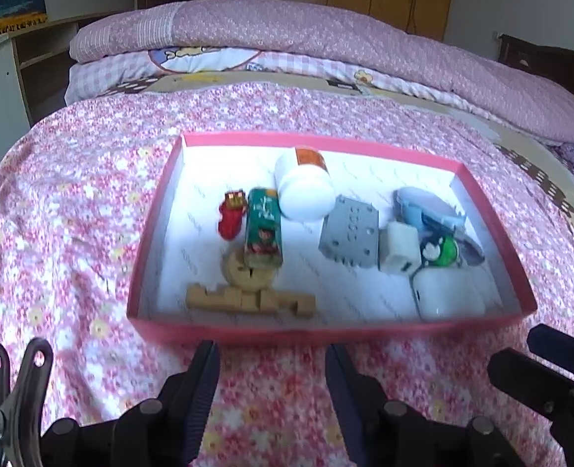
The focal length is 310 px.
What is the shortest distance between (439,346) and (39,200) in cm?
34.1

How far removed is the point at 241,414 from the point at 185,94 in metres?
0.448

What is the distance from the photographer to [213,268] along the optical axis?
0.193 m

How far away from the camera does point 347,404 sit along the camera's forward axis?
0.264ft

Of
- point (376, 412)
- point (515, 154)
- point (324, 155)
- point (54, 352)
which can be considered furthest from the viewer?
point (515, 154)

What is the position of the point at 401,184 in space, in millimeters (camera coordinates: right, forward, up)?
(112, 283, 50)

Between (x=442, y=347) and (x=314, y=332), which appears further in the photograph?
(x=442, y=347)

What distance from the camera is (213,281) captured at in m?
0.186

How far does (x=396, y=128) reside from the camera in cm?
43.9

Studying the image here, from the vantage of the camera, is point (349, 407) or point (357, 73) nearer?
point (349, 407)

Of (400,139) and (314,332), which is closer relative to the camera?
(314,332)

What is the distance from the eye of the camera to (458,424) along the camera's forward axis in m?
0.142

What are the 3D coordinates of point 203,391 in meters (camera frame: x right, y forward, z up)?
(-0.027, 0.086, -0.051)

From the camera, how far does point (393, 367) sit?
164 millimetres

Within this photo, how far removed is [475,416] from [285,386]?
0.433 feet

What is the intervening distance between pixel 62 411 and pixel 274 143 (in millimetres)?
252

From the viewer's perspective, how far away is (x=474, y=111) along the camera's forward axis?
761 millimetres

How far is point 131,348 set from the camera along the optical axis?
0.152 m

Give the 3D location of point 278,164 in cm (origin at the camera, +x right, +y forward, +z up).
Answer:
(-0.6, 23.1, 5.3)

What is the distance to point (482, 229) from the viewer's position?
24.6 cm

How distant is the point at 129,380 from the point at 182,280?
0.072 metres

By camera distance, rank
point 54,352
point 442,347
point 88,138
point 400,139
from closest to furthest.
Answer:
point 54,352
point 442,347
point 88,138
point 400,139

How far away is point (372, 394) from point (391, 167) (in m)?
0.246
